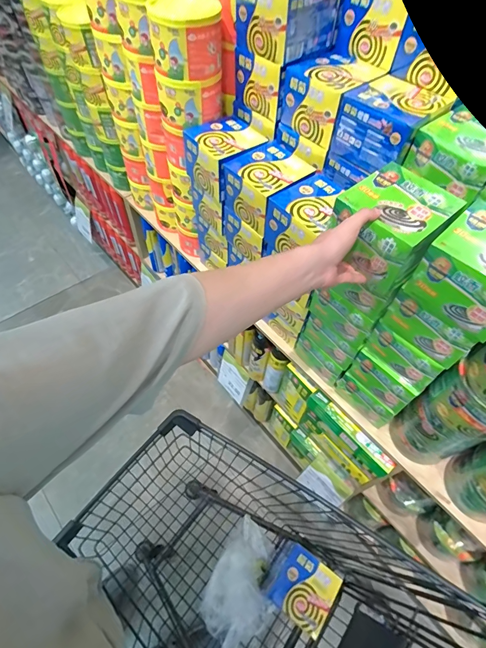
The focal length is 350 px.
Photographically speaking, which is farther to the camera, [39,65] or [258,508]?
[39,65]

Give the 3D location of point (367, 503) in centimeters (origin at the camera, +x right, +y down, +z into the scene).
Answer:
(41.5, 59.7, 116.5)

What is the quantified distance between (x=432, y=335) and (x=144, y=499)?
2.734ft

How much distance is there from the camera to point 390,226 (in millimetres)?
478

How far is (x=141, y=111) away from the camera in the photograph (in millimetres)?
891

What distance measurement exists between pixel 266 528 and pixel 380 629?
0.357 metres

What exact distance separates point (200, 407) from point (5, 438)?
1.510 m

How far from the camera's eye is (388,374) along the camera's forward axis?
2.303 feet

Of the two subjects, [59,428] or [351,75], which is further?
[351,75]

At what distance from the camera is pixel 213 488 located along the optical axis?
1015 mm

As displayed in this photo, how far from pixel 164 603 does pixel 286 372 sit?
66.3cm

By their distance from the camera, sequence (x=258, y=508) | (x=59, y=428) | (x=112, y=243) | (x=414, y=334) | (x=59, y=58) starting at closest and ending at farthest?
(x=59, y=428)
(x=414, y=334)
(x=258, y=508)
(x=59, y=58)
(x=112, y=243)

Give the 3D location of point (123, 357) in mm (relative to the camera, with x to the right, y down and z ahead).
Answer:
(-97, 27, 283)

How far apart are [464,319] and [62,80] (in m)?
1.435

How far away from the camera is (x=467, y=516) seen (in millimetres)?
739

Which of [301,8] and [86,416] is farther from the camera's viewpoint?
[301,8]

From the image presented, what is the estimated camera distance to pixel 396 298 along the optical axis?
579 mm

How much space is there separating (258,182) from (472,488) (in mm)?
769

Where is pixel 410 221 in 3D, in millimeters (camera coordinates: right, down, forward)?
(230, -141, 481)

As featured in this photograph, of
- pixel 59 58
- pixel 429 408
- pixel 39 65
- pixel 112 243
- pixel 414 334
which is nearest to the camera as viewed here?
pixel 414 334

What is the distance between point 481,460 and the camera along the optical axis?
27.18 inches

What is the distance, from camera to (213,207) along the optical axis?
0.835 meters

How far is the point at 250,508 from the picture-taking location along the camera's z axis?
1.002 meters
